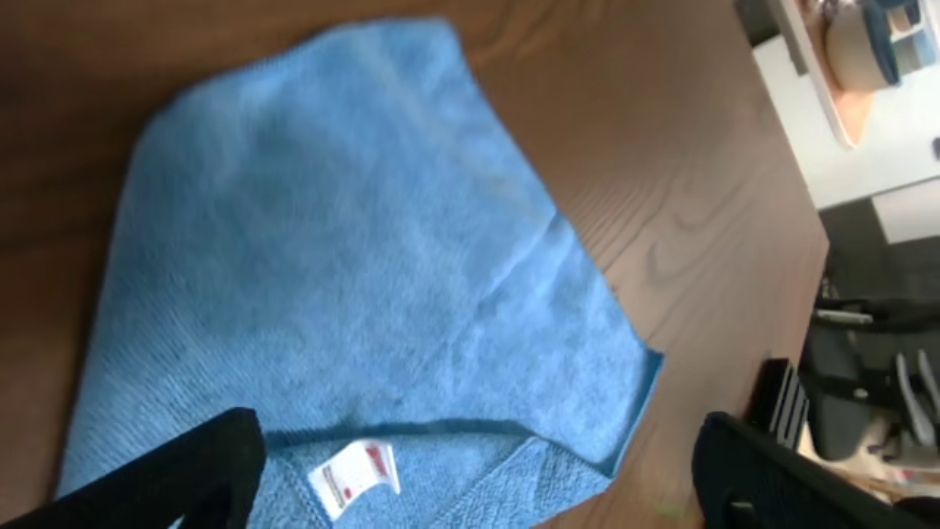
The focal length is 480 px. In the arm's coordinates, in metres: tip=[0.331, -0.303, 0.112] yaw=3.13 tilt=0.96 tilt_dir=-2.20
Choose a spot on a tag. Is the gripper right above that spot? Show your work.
Tag: at (357, 469)
Spot straight below the gripper: (273, 416)
Error right in the image: about 0.031 m
Error up in the image: about -0.021 m
Image right, in the arm's axes = (cos(yaw), sin(yaw)) = (cos(3.13), sin(3.13)) = (-1.000, 0.012)
Image up, in the arm's axes = (-sin(yaw), cos(yaw)) = (-0.012, -1.000)
Move = error right * image right + error up * image up = 0.031 * (-1.000, 0.012) + (-0.021) * (-0.012, -1.000) = (-0.031, 0.021) m
Goal = tip + move = (0.331, -0.303) + (-0.031, 0.021) = (0.300, -0.282) m
Length of the move = sqrt((-0.031)^2 + 0.021^2) = 0.037 m
Lined up (within 0.02 m)? 0.037 >= 0.02, so no
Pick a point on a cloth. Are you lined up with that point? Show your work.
Cloth: at (354, 288)
Spot straight below the gripper: (273, 416)
Error right in the image: about 0.029 m
Error up in the image: about 0.054 m
Image right, in the arm's axes = (cos(yaw), sin(yaw)) = (cos(3.13), sin(3.13)) = (-1.000, 0.012)
Image up, in the arm's axes = (-sin(yaw), cos(yaw)) = (-0.012, -1.000)
Move = error right * image right + error up * image up = 0.029 * (-1.000, 0.012) + 0.054 * (-0.012, -1.000) = (-0.030, -0.054) m
Goal = tip + move = (0.331, -0.303) + (-0.030, -0.054) = (0.301, -0.357) m
Length of the move = sqrt((-0.030)^2 + (-0.054)^2) = 0.062 m
Lined up (within 0.02 m)? 0.062 >= 0.02, so no
